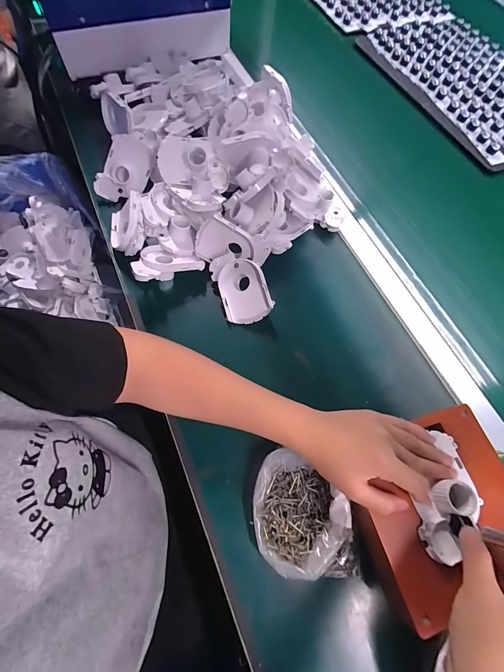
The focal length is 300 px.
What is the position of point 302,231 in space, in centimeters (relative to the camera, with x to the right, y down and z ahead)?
(7.7, -16.1, 45.5)

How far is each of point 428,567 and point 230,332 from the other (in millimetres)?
309

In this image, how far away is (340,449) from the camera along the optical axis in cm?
28.8

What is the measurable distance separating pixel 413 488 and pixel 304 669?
0.21 m

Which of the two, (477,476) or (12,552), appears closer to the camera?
(12,552)

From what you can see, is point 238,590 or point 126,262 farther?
point 126,262

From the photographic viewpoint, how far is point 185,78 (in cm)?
49.6

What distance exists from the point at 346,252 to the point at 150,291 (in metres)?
0.32

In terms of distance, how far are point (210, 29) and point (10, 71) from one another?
0.63 meters

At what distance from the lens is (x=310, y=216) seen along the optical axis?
43.5 centimetres

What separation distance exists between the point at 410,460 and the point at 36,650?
30.2 cm

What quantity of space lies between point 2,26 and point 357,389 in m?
1.45

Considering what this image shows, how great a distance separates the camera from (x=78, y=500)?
249 millimetres

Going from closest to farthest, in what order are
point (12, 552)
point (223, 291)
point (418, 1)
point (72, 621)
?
point (12, 552)
point (72, 621)
point (223, 291)
point (418, 1)

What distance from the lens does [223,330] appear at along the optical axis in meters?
0.42

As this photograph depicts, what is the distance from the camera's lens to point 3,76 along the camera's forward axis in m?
0.73

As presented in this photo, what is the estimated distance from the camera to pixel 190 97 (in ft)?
1.48

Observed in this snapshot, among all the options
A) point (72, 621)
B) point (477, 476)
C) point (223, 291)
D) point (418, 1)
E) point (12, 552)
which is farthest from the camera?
point (418, 1)

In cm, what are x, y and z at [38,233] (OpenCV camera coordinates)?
(-42.7, -20.7, 59.4)

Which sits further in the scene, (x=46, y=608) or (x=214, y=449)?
(x=214, y=449)

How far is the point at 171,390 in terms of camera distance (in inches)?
13.07

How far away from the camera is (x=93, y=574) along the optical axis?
0.897 ft

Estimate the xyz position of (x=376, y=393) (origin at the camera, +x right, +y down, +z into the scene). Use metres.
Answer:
(0.164, 0.074, 0.408)
